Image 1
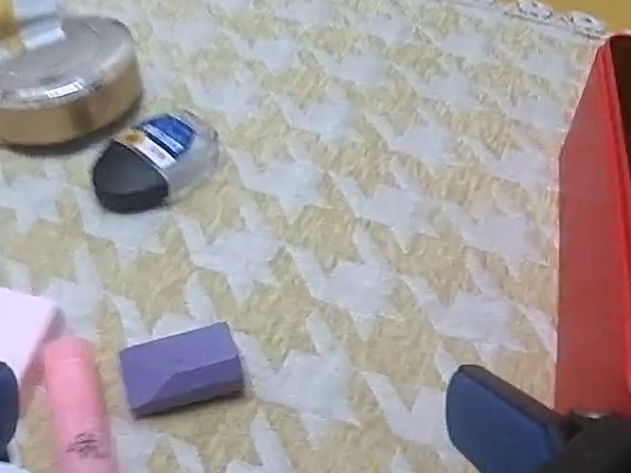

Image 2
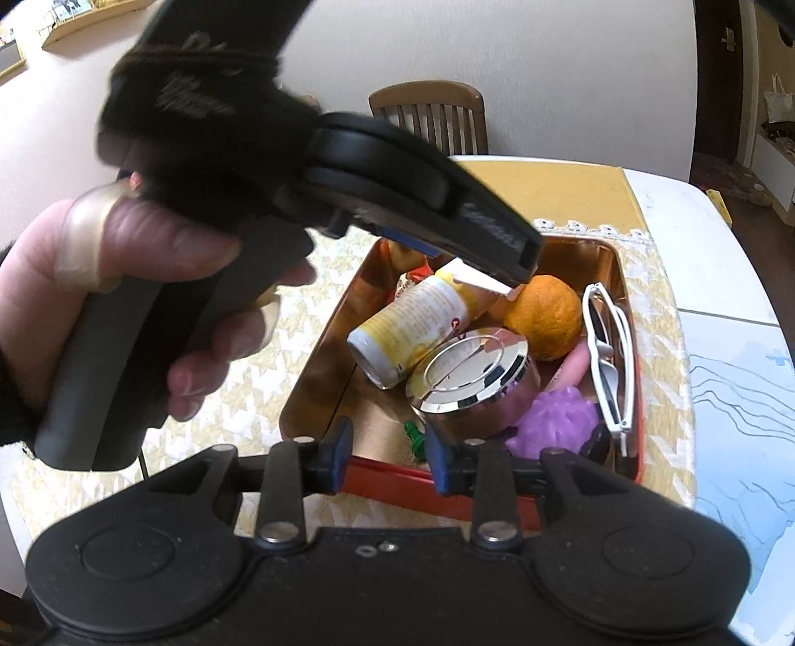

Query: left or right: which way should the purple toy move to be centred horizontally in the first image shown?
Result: right
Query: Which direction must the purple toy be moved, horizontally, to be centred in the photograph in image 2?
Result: left
